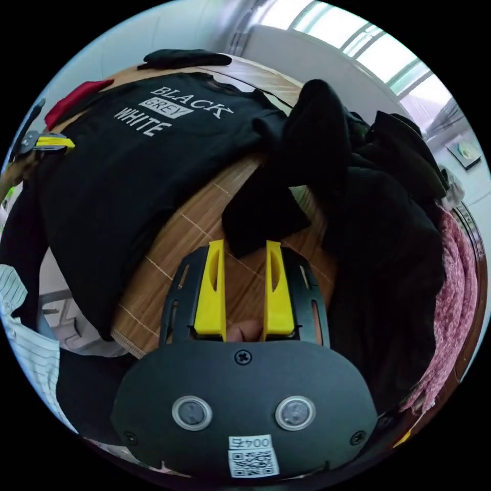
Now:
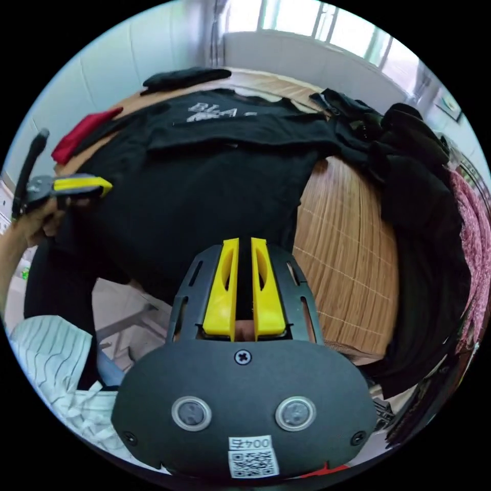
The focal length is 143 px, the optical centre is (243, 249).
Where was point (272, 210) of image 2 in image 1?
[137, 214]
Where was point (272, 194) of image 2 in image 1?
[149, 194]
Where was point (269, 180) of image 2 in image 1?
[157, 178]
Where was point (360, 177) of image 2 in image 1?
[310, 188]
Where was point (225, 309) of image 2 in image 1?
moved
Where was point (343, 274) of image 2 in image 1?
hidden
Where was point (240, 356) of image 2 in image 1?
on the gripper
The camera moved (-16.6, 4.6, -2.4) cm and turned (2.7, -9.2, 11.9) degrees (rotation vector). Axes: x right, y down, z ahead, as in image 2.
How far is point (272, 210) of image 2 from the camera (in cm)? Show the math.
Same point in image 1: (137, 214)
Lens distortion: too large to triangulate
Depth by eye ≈ 20.8 cm
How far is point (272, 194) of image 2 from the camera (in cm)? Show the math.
Same point in image 1: (149, 194)
Lens distortion: too large to triangulate
Depth by eye ≈ 21.9 cm
